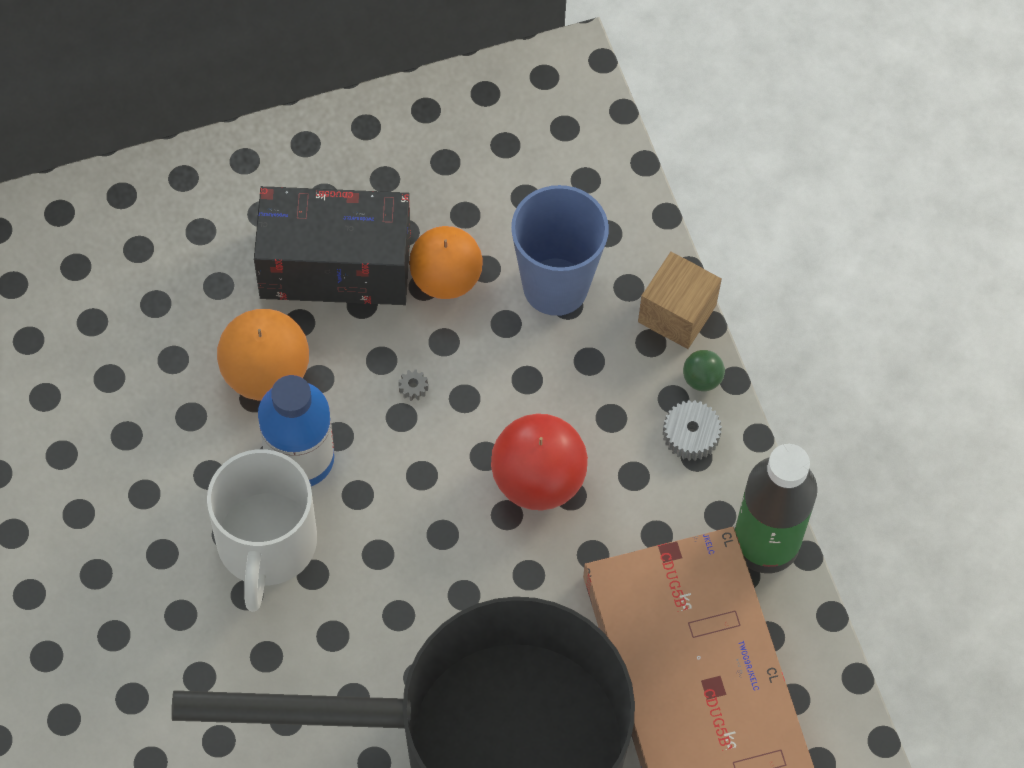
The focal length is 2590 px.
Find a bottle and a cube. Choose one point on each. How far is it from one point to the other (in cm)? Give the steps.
Bottle: pixel (298, 425), depth ≈ 198.0 cm
Cube: pixel (679, 300), depth ≈ 209.0 cm
Offset across the image ≈ 31.4 cm
Depth offset = 209.0 − 198.0 = 11.0 cm
Straight-line distance = √(offset across the image² + depth offset²) = √(31.4² + 11.0²) = 33.3 cm
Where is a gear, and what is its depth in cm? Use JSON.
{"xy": [411, 390], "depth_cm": 209.4}
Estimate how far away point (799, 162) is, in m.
3.16
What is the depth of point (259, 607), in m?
1.99
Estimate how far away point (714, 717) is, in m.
1.96
